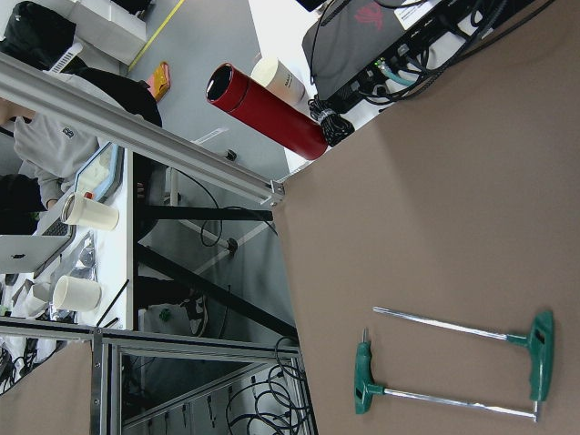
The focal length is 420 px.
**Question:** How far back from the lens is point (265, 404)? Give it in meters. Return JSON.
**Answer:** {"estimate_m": 1.50}

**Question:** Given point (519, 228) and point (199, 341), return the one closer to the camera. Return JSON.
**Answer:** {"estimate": "point (519, 228)"}

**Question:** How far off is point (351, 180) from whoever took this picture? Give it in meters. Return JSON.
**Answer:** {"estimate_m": 0.60}

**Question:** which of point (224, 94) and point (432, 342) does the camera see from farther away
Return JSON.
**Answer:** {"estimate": "point (224, 94)"}

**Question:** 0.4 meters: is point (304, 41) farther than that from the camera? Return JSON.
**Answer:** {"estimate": true}

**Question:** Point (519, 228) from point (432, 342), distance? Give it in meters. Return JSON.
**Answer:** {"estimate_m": 0.15}

